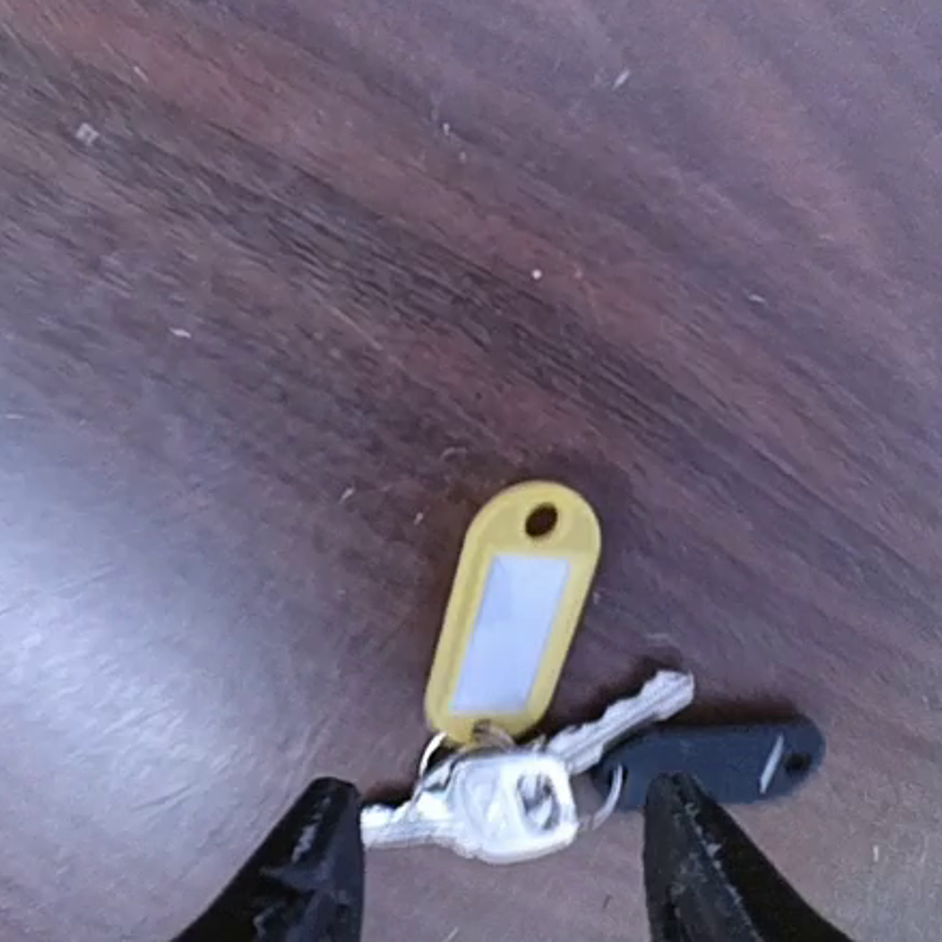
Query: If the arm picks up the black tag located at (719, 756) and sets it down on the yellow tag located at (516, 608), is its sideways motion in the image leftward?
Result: Yes.
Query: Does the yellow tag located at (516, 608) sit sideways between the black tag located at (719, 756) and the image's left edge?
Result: Yes.
